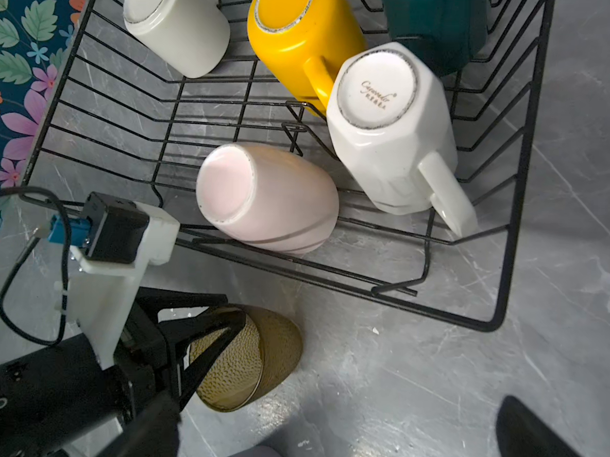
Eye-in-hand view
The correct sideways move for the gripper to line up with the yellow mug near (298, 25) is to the left.
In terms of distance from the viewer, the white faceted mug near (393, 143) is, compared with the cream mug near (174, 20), closer.
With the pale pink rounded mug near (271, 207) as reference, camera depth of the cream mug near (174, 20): farther.
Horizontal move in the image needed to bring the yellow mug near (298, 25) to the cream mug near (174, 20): left.
